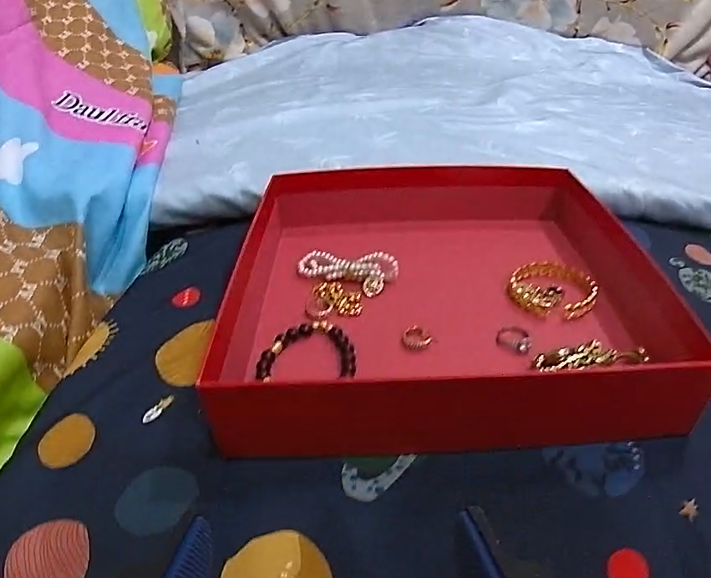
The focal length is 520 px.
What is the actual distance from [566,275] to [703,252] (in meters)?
0.168

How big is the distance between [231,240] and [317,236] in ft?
0.230

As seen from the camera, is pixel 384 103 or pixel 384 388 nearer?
pixel 384 388

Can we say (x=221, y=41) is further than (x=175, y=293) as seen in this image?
Yes

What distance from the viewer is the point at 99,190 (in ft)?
1.232

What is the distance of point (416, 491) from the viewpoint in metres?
0.205

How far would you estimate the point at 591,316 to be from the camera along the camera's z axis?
0.991 ft

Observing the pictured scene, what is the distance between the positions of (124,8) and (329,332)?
0.633 meters

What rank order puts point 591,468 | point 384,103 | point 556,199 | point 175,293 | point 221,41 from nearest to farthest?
point 591,468
point 175,293
point 556,199
point 384,103
point 221,41

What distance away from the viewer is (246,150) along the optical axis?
0.483 metres

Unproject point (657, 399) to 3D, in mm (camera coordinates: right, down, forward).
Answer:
(138, 44, 201)

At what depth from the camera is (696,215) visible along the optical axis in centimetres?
39.9

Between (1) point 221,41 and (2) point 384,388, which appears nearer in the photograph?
(2) point 384,388

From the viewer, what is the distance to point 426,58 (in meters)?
0.904

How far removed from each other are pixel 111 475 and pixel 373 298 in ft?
0.621

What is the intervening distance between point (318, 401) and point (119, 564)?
11.2cm

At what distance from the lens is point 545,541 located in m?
0.181

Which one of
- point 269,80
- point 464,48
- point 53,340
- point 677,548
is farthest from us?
point 464,48

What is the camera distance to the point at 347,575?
6.89 inches

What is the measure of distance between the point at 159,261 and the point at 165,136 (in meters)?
0.197

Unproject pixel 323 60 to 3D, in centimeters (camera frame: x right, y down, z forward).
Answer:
(-5.3, -43.1, 89.6)

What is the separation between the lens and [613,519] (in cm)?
18.4

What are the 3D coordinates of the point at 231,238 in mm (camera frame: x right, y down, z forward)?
(-100, -43, 411)
